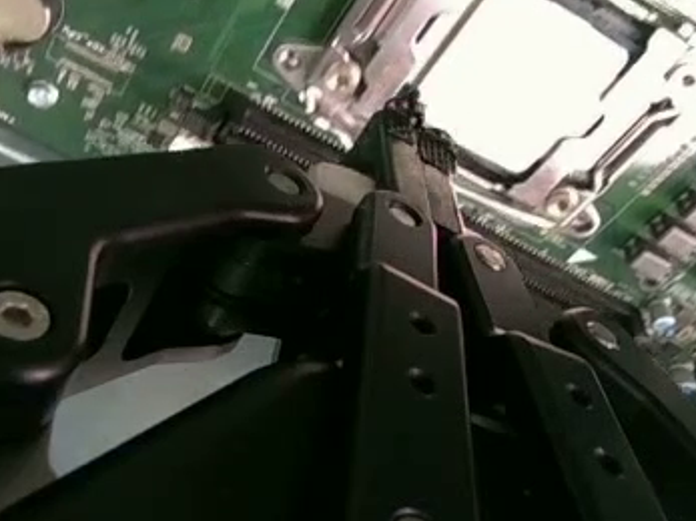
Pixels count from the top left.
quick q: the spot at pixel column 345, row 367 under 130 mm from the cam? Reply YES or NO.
YES.
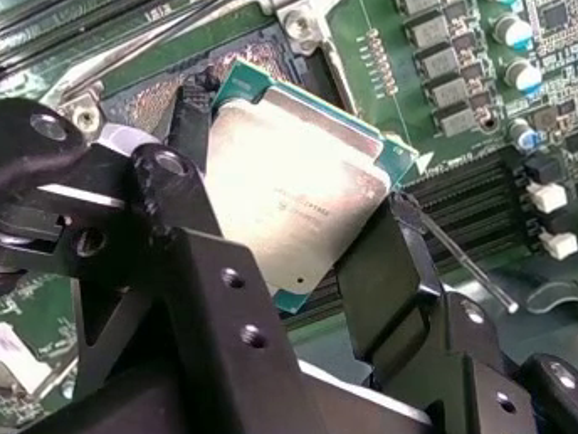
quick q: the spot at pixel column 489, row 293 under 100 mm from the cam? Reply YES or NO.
NO.
